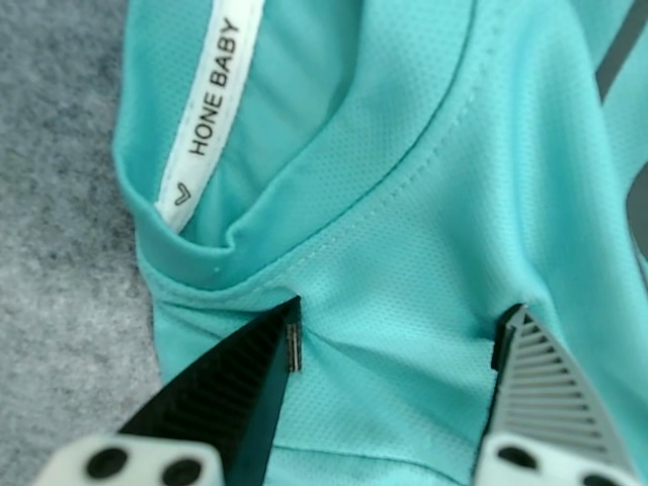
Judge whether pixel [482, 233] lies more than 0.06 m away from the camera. yes
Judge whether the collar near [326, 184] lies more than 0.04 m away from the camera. yes
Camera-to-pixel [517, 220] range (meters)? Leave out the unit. 0.110
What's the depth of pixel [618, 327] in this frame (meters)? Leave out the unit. 0.117
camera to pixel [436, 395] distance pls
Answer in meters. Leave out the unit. 0.128
